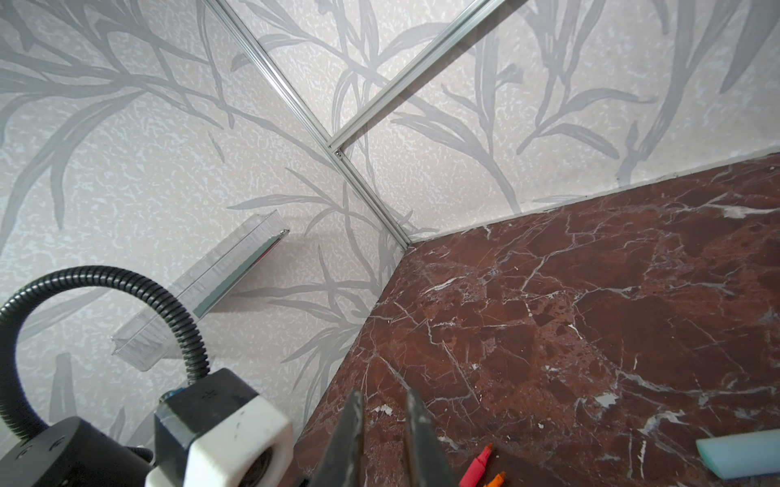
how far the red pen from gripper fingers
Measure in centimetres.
34.3
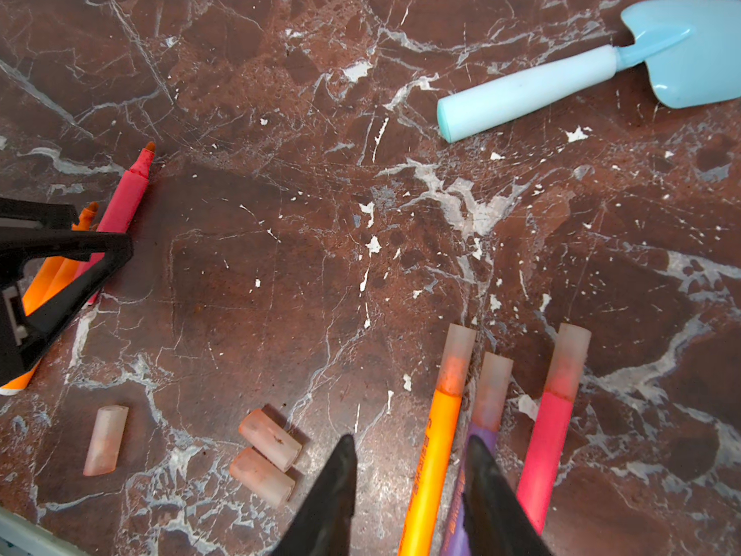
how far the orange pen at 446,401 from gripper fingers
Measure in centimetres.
9.2
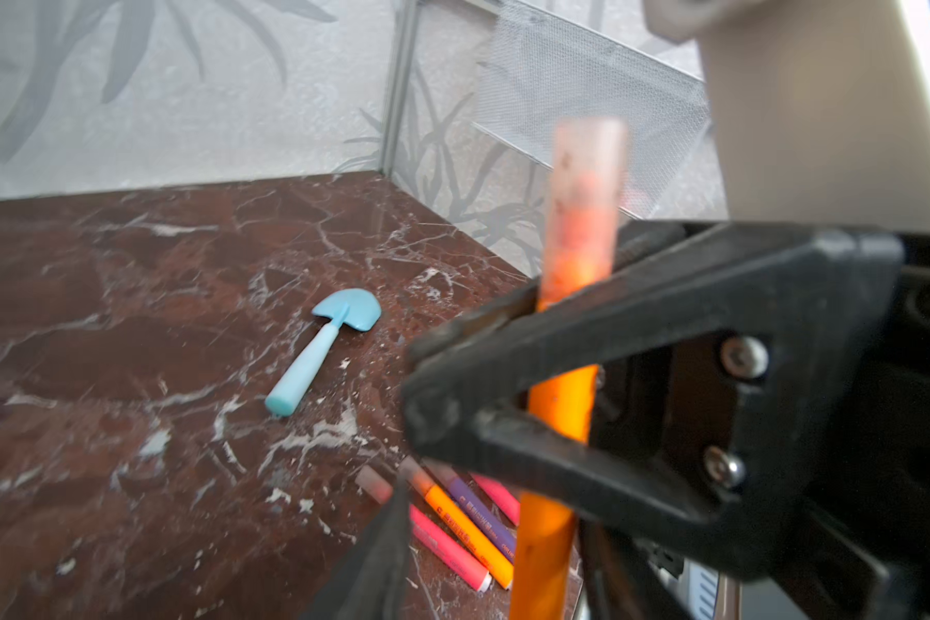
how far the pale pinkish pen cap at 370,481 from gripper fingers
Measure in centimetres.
24.4
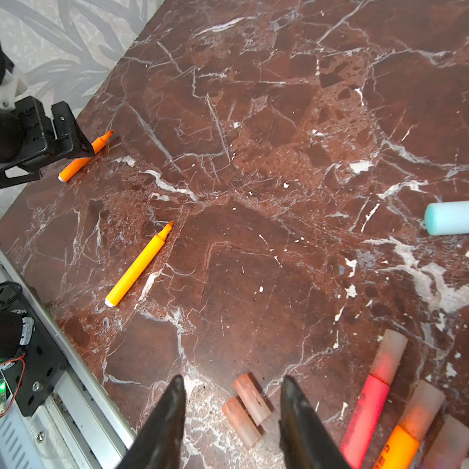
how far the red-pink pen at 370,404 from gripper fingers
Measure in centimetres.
15.8
